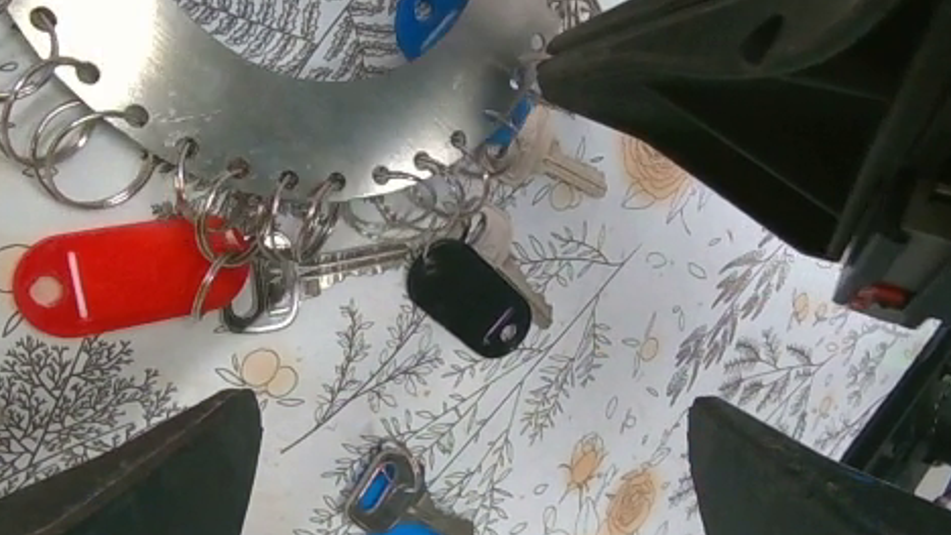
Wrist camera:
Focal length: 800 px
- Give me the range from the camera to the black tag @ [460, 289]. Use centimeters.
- approx. 22.7 cm
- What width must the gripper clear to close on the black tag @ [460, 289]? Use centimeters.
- approx. 2.2 cm
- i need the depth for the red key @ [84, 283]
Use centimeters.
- approx. 16.6 cm
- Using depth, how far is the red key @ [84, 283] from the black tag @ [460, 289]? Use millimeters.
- approx. 98 mm
